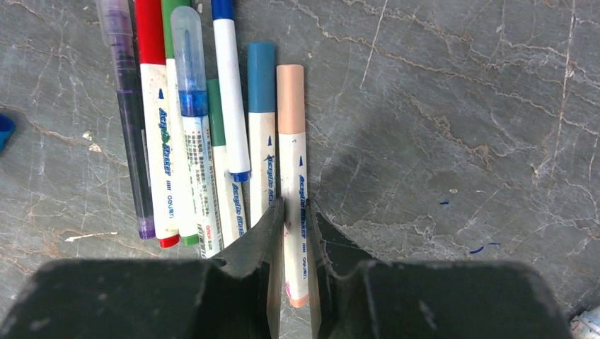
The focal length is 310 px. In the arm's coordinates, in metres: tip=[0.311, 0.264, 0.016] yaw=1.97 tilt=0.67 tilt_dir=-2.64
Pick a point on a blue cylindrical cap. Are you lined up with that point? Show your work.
Blue cylindrical cap: pixel (261, 49)
Spot straight below the gripper: (295, 204)
Error right in the picture ≈ -0.014 m
Error up in the picture ≈ 0.071 m
Picture right, in the arm's axes = (cos(yaw), sin(yaw)) = (cos(1.97), sin(1.97)) = (-0.389, 0.921)
Picture up, in the arm's axes = (-sin(yaw), cos(yaw)) = (-0.921, -0.389)
Move = error right × picture right + error up × picture up = -0.014 × (-0.389, 0.921) + 0.071 × (-0.921, -0.389) = (-0.060, -0.041) m
Target = tip + move = (0.311, 0.264) + (-0.060, -0.041) = (0.251, 0.223) m
Distance to move = √((-0.060)² + (-0.041)²) = 0.073 m
Lined up (within 0.02 m)? 0.073 ≥ 0.02, so no
